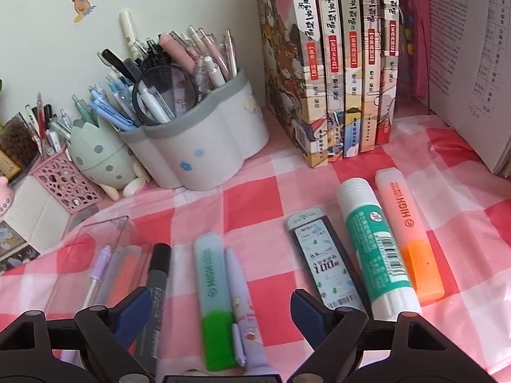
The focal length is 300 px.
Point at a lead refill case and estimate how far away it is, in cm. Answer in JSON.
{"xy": [325, 259], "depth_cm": 19.8}
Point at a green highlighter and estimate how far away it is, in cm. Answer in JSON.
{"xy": [213, 295], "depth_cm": 21.0}
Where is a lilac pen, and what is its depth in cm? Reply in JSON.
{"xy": [243, 307], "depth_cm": 19.3}
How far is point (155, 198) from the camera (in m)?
0.331
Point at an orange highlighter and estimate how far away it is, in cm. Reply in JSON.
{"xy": [412, 236], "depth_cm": 17.1}
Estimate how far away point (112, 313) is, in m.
0.096
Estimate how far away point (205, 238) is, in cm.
24.9
